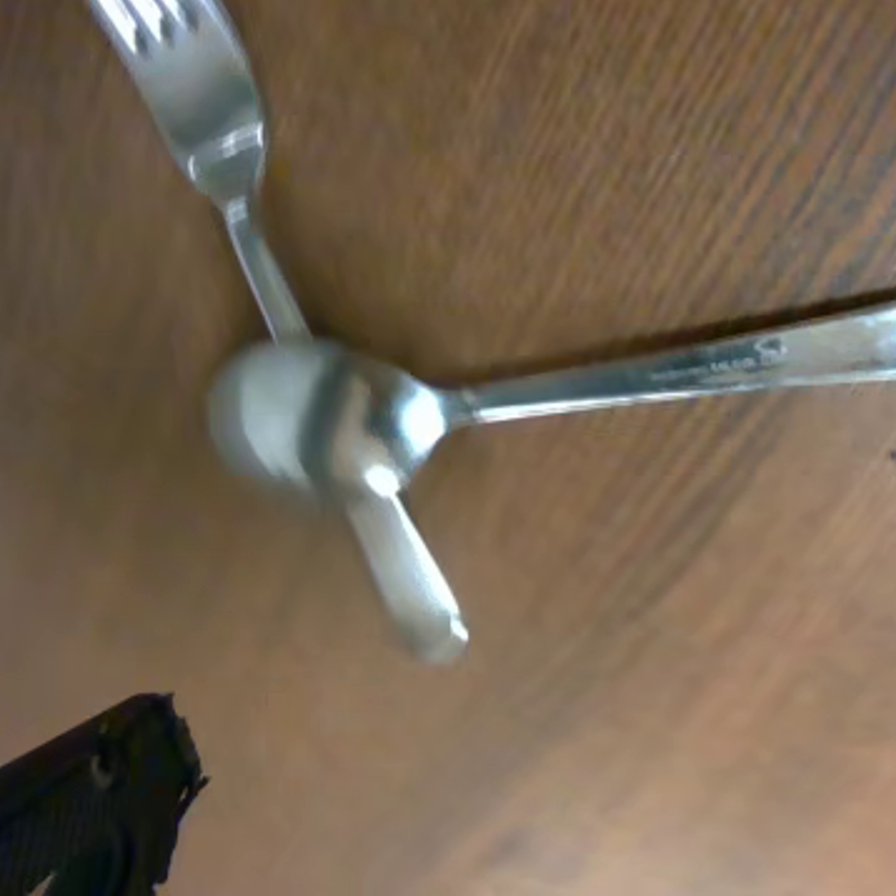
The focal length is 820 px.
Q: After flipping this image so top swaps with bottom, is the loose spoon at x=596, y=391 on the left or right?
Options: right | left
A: right
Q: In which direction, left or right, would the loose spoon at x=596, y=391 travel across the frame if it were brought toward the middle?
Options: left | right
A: left
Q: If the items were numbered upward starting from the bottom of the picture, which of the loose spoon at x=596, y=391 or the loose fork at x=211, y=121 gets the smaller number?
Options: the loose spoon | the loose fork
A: the loose spoon
